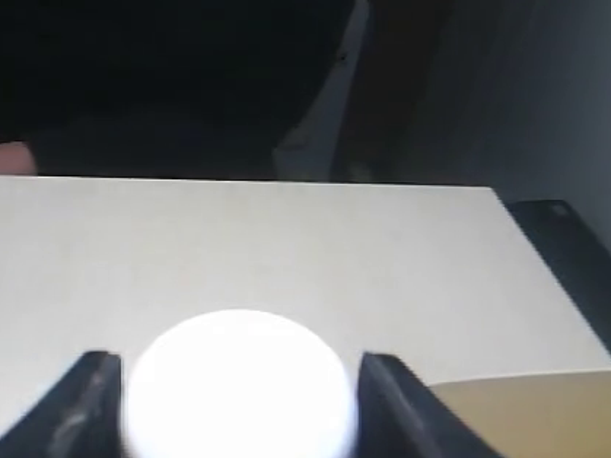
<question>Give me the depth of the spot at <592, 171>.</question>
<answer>About 43.9 inches</answer>
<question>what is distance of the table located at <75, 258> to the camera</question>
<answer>About 21.6 inches</answer>
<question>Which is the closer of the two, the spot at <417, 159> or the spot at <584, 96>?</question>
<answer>The spot at <584, 96></answer>
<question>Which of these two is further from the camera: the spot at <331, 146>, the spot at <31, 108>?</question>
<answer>The spot at <331, 146></answer>
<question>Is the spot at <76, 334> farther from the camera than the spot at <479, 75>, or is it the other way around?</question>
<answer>The spot at <479, 75></answer>
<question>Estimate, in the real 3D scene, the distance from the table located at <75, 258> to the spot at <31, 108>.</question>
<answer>About 9.8 inches</answer>
